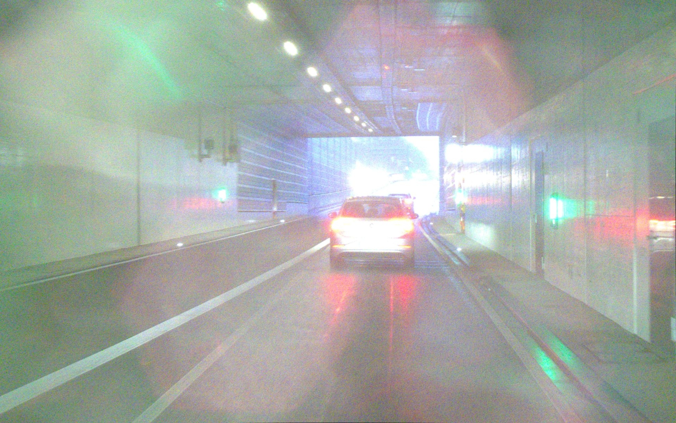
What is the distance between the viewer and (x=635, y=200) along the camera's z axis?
43.3ft

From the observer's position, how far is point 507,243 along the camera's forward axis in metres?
29.1

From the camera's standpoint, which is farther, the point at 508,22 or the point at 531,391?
the point at 508,22

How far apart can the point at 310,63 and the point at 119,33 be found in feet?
24.4

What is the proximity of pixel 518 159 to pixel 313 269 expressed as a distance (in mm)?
6003

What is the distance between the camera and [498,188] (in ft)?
105

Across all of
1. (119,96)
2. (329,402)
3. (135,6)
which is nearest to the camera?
(329,402)

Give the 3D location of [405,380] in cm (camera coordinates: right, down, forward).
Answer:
(58, 141, 994)

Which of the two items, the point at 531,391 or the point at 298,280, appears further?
the point at 298,280

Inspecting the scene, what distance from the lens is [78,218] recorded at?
2507 cm

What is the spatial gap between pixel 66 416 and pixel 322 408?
1798 millimetres

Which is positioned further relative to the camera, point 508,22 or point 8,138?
point 508,22

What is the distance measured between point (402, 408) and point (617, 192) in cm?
676

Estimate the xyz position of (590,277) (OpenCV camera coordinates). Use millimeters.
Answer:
(3509, 961, 16610)

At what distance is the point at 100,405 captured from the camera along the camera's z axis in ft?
28.1

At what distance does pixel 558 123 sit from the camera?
1994 cm

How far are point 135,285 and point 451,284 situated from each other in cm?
534

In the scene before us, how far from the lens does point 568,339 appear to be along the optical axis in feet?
41.4

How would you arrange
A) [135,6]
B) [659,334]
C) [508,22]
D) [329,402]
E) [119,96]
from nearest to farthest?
[329,402]
[659,334]
[135,6]
[508,22]
[119,96]

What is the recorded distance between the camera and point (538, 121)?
2276 cm

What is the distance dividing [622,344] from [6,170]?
1249 centimetres

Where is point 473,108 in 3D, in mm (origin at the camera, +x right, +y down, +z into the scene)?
(4739, -3374, 41549)

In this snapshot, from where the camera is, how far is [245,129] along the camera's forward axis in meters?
48.1
